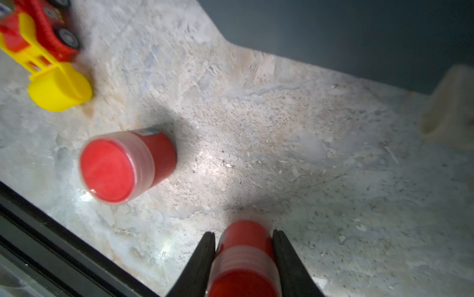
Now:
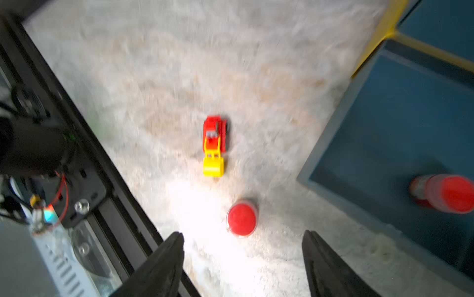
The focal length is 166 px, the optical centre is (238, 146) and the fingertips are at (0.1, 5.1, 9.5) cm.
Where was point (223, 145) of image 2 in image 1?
[47, 35]
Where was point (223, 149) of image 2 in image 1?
[57, 45]
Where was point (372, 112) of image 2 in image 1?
out of view
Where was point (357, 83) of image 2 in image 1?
out of view
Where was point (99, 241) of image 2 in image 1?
out of view
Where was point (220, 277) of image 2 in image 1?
[153, 254]
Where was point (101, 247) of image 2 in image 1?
out of view
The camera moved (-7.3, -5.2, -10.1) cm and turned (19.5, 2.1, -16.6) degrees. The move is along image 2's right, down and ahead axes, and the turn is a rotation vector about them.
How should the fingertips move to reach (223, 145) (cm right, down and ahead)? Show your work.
Match in image 1: (47, 35)
Lens distortion: small
Corrected for the turn = (47, 35) rotated by (-19.5, -2.1, 16.6) degrees = (97, 60)
Parallax in x = 97 - 223 = -126 px
Pixels from centre = 97 - 238 = -141 px
Depth = (focal length * move right - pixels from centre * move ahead) / parallax = (166 * (-7.3) - (-141) * (-10.1)) / (-126) = (-1211.8 - 1424.1) / (-126) = -2635.9 / (-126) = 20.9 cm
Right of the camera = (x - centre x) * depth / focal length = (223 - 238) * 20.9 / 166 = -1.9 cm
Down from the camera = (y - centre y) * depth / focal length = (145 - 146) * 20.9 / 166 = -0.1 cm
Offset = (right, down, depth) - fingertips = (-1.9, -0.1, 20.9) - (0.1, 5.1, 9.5) = (-2.0, -5.2, 11.4) cm
Is that point where the fingertips would close? no
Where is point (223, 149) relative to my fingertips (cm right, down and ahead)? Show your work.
Match in image 1: (57, 45)
Lens distortion: small
Corrected for the turn = (57, 45) rotated by (-19.5, -2.1, 16.6) degrees = (100, 69)
Parallax in x = 100 - 223 = -123 px
Pixels from centre = 100 - 238 = -138 px
Depth = (focal length * move right - pixels from centre * move ahead) / parallax = (166 * (-7.3) - (-138) * (-10.1)) / (-123) = (-1211.8 - 1393.8) / (-123) = -2605.6 / (-123) = 21.2 cm
Right of the camera = (x - centre x) * depth / focal length = (223 - 238) * 21.2 / 166 = -1.9 cm
Down from the camera = (y - centre y) * depth / focal length = (149 - 146) * 21.2 / 166 = 0.4 cm
Offset = (right, down, depth) - fingertips = (-1.9, 0.4, 21.2) - (0.1, 5.1, 9.5) = (-2.0, -4.7, 11.7) cm
Is that point where the fingertips would close? no
